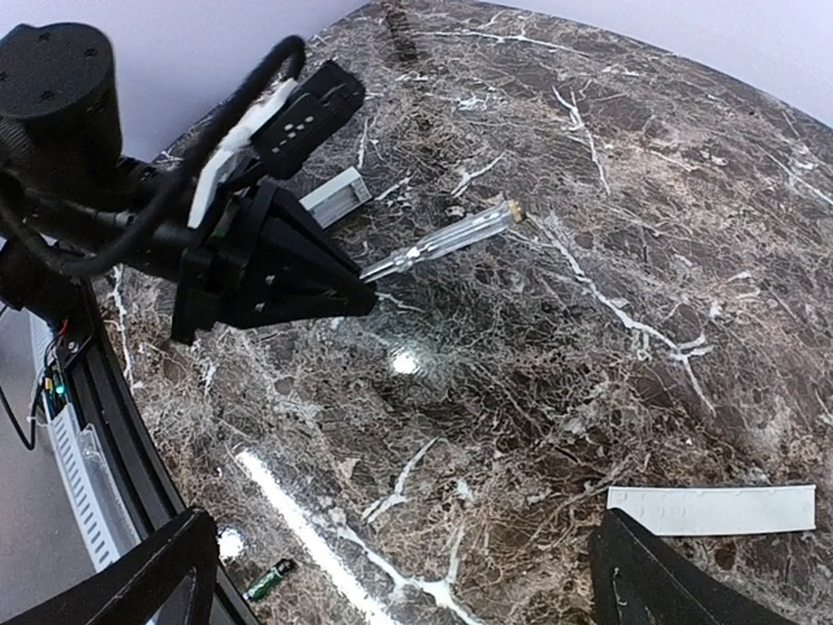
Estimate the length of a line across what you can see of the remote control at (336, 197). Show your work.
True size ≈ 3.5 cm
Endpoints: (327, 182), (347, 214)
Size in the image = √((347 - 327)² + (214 - 182)²) = 38 px
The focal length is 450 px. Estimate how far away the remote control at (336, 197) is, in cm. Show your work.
Distance = focal length × true size / size in the image = 450 × 3.5 / 38 = 41.4 cm
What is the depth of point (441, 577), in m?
0.24
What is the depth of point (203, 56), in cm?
58.9
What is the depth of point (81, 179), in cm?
15.4
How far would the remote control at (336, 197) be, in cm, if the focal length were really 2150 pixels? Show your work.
Distance = focal length × true size / size in the image = 2150 × 3.5 / 38 = 198.0 cm
